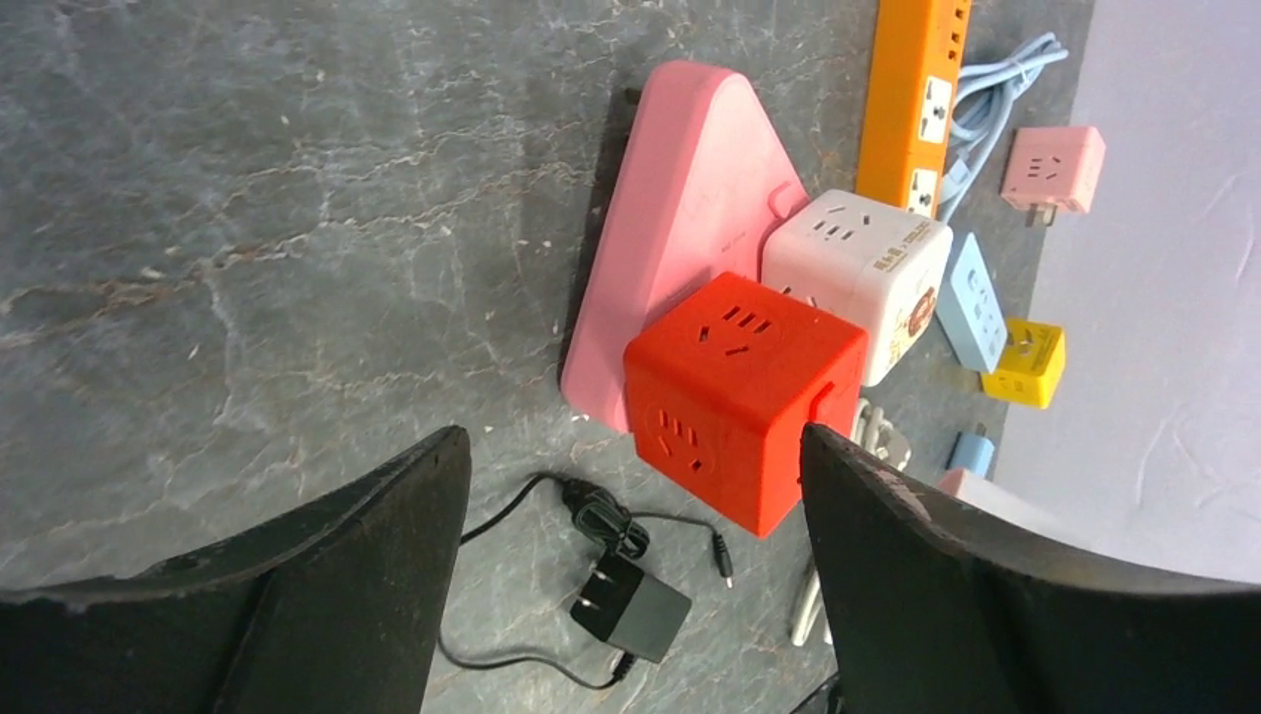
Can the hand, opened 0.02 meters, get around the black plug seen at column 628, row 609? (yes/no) No
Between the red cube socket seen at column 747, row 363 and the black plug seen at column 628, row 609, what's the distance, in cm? roughly 13.8 centimeters
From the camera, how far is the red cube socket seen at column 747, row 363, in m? That's 0.200 meters.
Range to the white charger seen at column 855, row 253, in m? Around 0.244 meters.
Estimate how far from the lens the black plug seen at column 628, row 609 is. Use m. Its depth is about 0.278 meters.
